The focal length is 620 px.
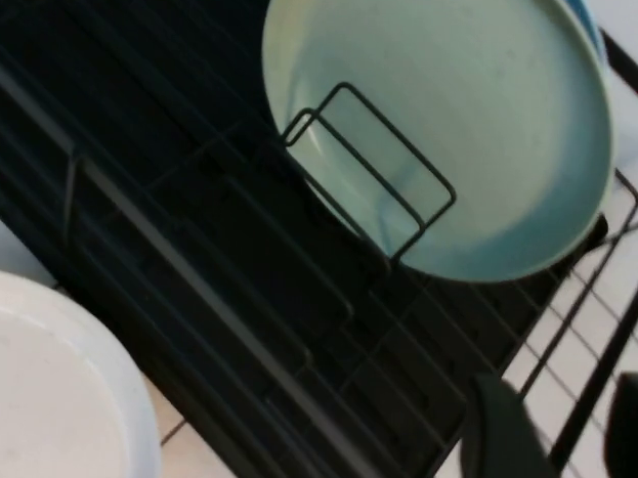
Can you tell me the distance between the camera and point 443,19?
33.4 cm

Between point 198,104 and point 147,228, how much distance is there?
169mm

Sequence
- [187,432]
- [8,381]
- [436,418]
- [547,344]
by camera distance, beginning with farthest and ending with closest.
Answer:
[547,344], [436,418], [187,432], [8,381]

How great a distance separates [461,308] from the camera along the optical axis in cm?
41.6

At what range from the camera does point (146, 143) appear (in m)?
0.367

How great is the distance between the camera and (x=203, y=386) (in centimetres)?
32.1

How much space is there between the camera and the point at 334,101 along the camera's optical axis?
0.380 meters

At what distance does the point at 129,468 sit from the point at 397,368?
17.1 centimetres

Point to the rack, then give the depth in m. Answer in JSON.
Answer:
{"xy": [197, 219], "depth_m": 0.361}

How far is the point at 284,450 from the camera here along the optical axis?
329 mm

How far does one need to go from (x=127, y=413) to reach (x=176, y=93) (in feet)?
0.662

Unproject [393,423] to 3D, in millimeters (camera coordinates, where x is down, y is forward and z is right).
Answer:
(108, 364, 44)

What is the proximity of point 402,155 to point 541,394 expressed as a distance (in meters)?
0.200

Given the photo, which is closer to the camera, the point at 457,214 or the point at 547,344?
the point at 457,214

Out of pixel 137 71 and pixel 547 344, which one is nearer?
pixel 137 71

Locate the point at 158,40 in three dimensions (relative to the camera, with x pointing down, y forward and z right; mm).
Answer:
(-127, 398, -103)

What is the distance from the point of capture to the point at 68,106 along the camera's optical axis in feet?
1.167

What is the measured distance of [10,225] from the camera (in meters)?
0.318
